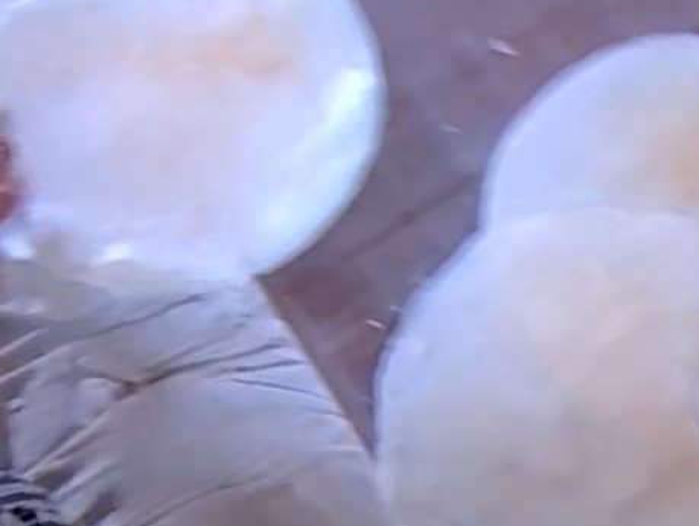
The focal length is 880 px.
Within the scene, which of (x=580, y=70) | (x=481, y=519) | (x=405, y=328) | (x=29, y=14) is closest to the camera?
(x=481, y=519)

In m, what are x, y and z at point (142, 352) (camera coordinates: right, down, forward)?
(-0.177, 0.077, 0.760)

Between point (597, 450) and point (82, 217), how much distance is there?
47.5 centimetres

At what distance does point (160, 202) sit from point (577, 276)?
362 millimetres

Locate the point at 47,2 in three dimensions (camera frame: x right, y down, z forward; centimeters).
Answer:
(-31.0, -26.8, 91.1)

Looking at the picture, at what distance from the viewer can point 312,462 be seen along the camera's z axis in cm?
69.8

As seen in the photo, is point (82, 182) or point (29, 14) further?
point (29, 14)

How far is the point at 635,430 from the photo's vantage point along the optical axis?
0.671m

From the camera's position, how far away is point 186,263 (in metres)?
0.745

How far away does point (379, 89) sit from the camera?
0.807m

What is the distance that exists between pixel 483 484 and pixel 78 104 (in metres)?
0.499

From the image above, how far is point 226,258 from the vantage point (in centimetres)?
75.4

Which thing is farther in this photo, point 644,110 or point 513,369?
point 644,110

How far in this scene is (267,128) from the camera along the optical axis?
2.545 ft

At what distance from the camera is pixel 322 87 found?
2.620ft

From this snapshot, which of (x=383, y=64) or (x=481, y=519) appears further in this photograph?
(x=383, y=64)

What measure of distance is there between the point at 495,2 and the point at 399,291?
309 millimetres

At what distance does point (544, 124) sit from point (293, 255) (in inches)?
10.25

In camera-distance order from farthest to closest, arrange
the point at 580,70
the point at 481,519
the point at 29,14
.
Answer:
the point at 29,14, the point at 580,70, the point at 481,519

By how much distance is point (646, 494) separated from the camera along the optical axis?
65.4 cm

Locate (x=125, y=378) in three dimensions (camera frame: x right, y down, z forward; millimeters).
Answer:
(-190, 98, 756)

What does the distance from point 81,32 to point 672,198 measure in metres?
0.589

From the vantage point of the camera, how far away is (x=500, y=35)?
83.0 cm
